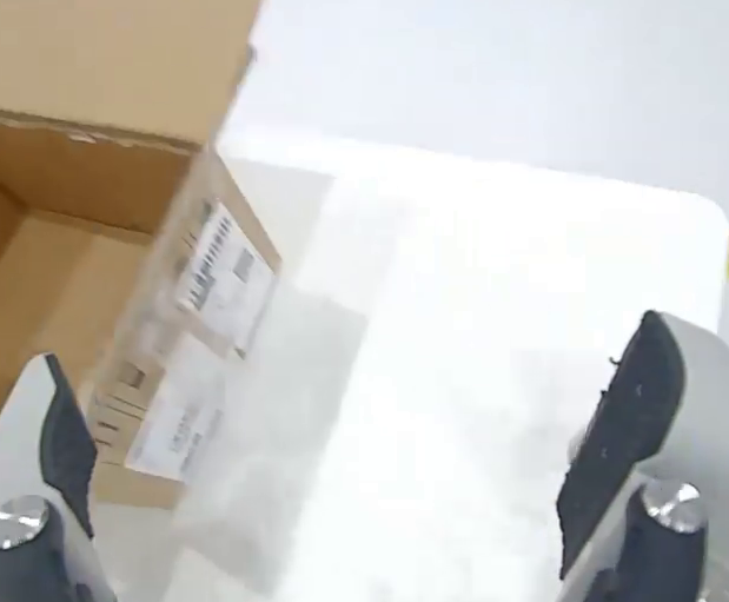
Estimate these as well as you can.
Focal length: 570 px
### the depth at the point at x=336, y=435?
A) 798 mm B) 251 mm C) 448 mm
C

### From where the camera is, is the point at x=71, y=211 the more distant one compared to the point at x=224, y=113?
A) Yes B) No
A

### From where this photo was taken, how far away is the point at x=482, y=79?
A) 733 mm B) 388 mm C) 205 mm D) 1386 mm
D

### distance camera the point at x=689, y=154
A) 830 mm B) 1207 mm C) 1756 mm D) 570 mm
B

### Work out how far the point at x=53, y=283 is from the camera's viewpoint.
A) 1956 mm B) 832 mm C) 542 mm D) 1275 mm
C

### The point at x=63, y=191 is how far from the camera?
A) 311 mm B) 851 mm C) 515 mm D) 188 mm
C

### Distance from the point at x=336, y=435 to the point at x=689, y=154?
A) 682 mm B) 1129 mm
B

